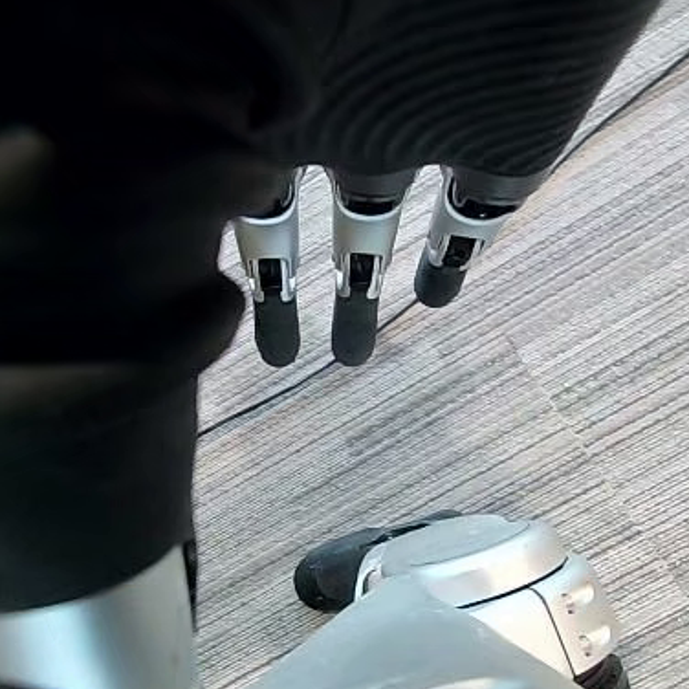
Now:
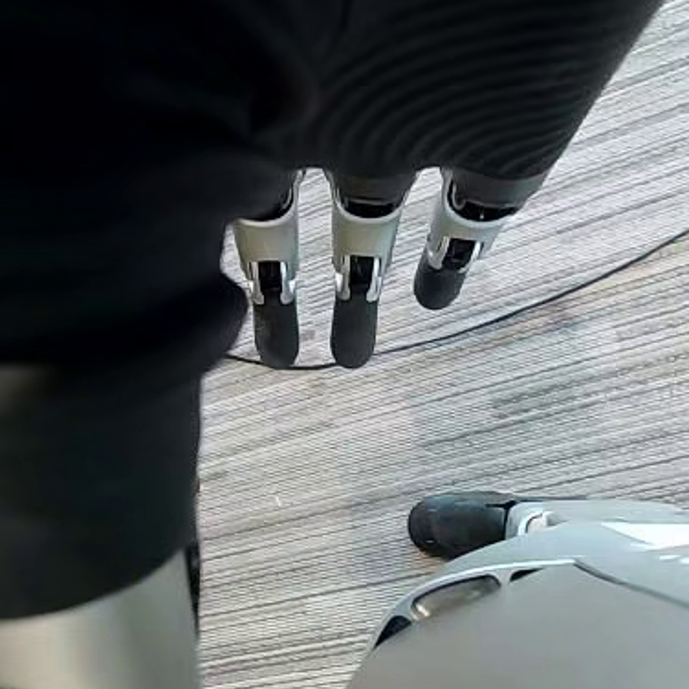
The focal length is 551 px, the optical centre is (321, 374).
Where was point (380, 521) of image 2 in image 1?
[268, 590]
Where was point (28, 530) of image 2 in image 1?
on the gripper
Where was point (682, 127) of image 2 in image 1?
hidden
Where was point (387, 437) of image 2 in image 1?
[256, 501]
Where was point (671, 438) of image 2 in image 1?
[508, 436]
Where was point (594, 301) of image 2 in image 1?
[412, 326]
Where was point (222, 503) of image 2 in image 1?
hidden
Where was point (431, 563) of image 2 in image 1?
[324, 620]
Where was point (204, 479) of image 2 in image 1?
hidden
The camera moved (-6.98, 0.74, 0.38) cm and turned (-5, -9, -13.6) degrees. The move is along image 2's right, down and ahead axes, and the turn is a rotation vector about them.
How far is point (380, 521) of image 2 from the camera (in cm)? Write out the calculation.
In image 1: (268, 590)
Lens distortion: small
Corrected for the turn = (268, 590) rotated by (5, 9, 13.6) degrees = (312, 527)
Parallax in x = 312 − 380 = -68 px
Pixels from centre = 312 − 321 = -9 px
Depth = (focal length × move right − pixels from centre × move ahead) / parallax = (551 × (-6.98) − (-9) × 0.38) / (-68) = (-3845.98 − (-3.42)) / (-68) = -3842.56 / (-68) = 56.5 cm
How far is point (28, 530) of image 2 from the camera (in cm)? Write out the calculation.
In image 1: it moves with the camera, so can't triangulate
Depth ≈ 5.0 cm
